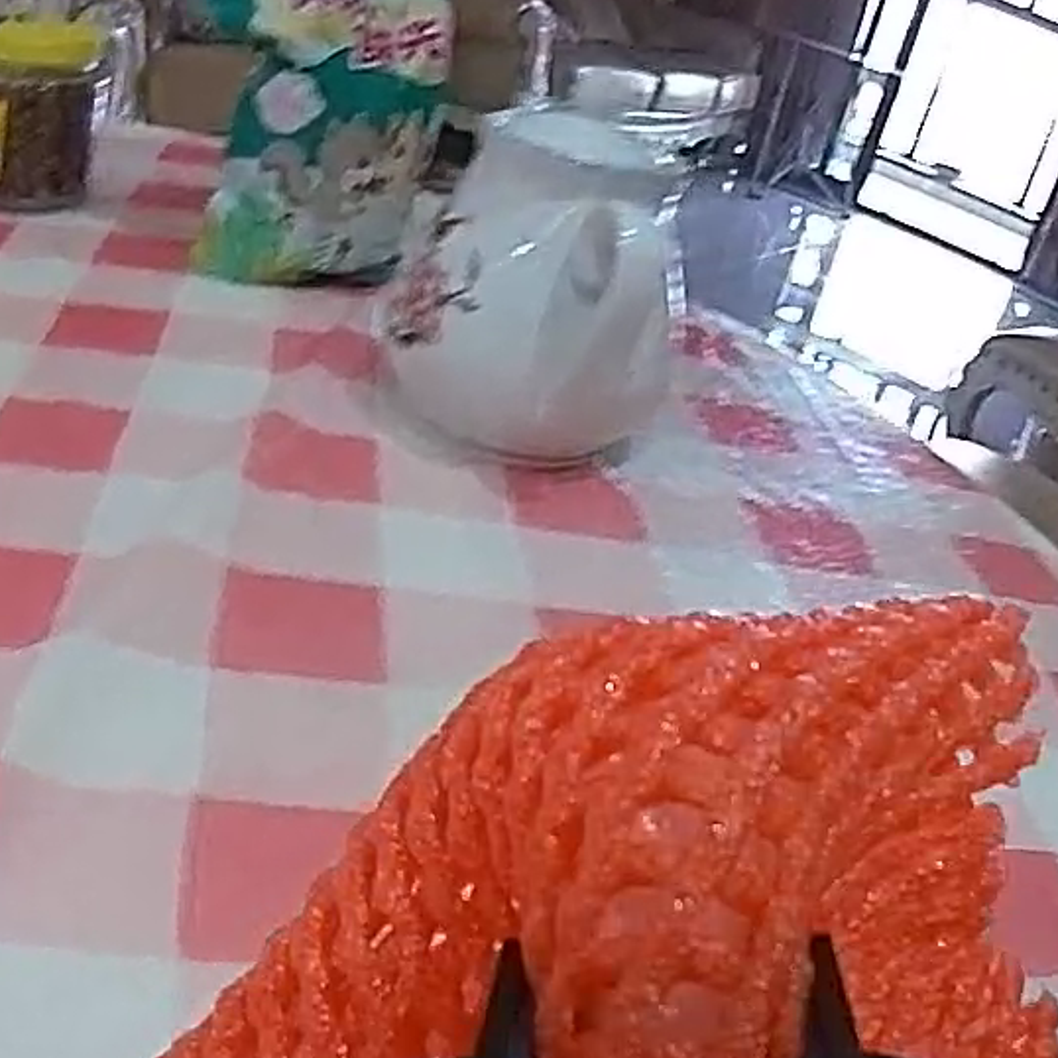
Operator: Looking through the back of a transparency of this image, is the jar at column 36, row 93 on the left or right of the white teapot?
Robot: Right
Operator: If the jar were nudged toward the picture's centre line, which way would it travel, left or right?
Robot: Right
